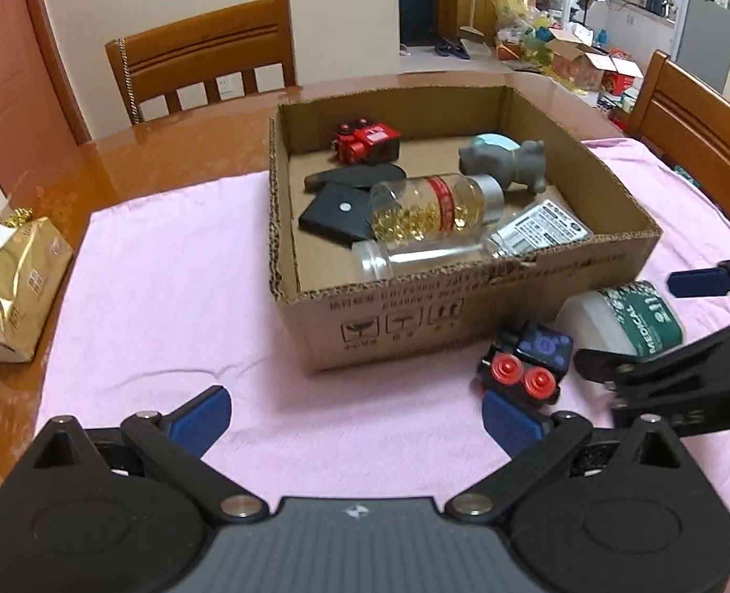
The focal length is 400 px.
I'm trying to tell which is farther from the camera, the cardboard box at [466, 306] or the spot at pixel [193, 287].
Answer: the spot at pixel [193, 287]
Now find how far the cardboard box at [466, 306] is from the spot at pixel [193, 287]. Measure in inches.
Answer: 8.0 in
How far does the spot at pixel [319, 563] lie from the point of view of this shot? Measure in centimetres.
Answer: 4.5 cm
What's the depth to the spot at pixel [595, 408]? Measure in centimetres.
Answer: 21.3 cm
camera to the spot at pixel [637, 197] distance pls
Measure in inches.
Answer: 13.5 in
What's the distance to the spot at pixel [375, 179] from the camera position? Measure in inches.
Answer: 12.5 in
